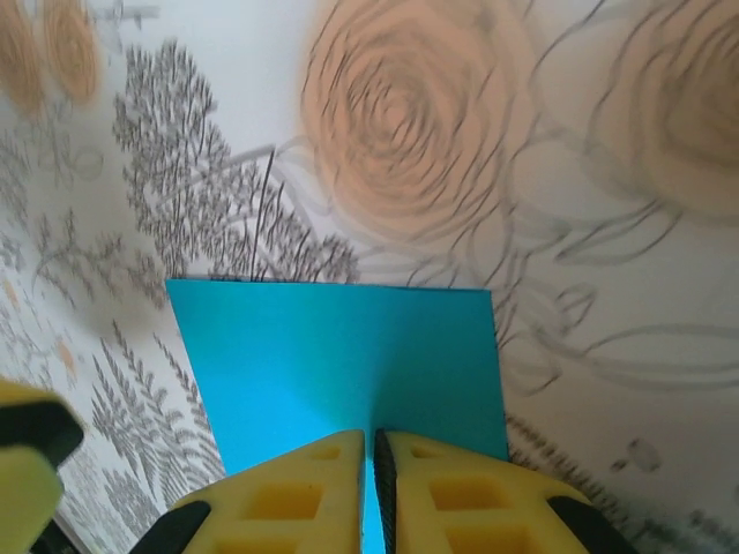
Q: Tell which is farther away: the surface at [314, 371] or the surface at [632, 480]. Tell me briefly.
A: The surface at [314, 371].
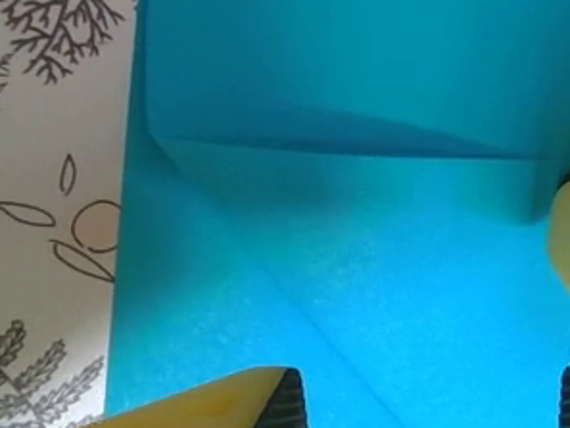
Q: Tell which is farther away: the surface at [398, 4] or the surface at [538, 200]. Tell me briefly.
A: The surface at [538, 200].
